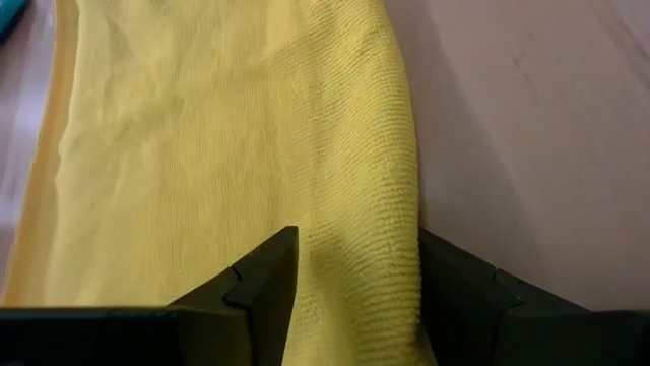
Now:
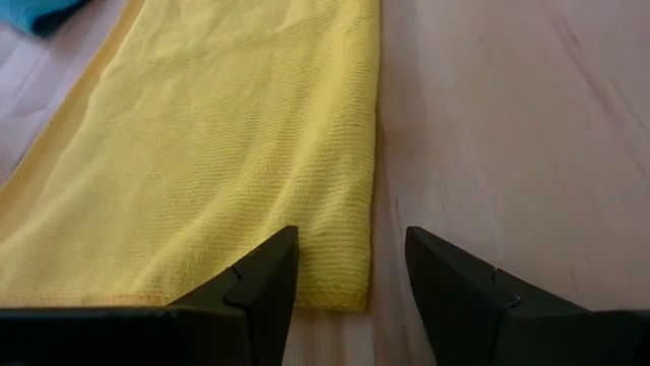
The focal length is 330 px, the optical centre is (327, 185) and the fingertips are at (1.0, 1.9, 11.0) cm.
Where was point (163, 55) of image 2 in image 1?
[127, 112]
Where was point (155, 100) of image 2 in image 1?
[139, 171]
